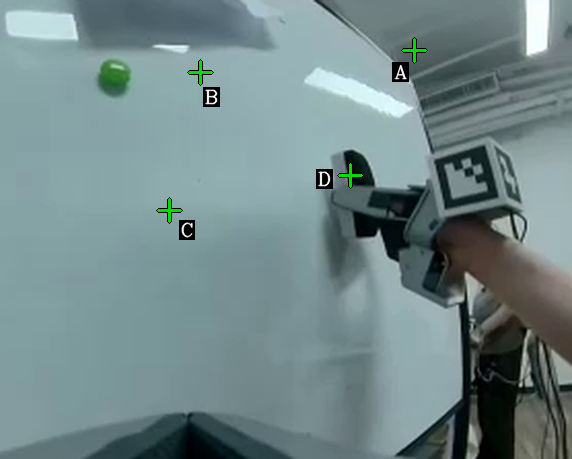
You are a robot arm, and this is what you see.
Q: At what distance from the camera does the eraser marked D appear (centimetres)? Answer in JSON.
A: {"result_cm": 41.9}
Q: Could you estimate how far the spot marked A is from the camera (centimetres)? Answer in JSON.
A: {"result_cm": 332.8}
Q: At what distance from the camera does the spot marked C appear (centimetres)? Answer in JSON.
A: {"result_cm": 25.4}
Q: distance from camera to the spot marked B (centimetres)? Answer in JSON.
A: {"result_cm": 32.9}
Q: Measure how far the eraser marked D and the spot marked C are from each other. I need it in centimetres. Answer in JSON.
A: {"result_cm": 25.1}
